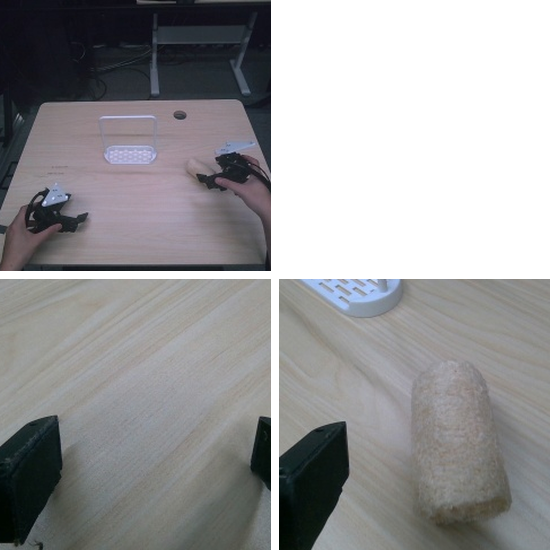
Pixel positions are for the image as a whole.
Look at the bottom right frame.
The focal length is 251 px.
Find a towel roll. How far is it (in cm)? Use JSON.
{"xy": [458, 445], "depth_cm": 11.8}
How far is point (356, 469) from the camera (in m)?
0.162
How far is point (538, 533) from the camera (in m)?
0.144
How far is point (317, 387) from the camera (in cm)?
19.2
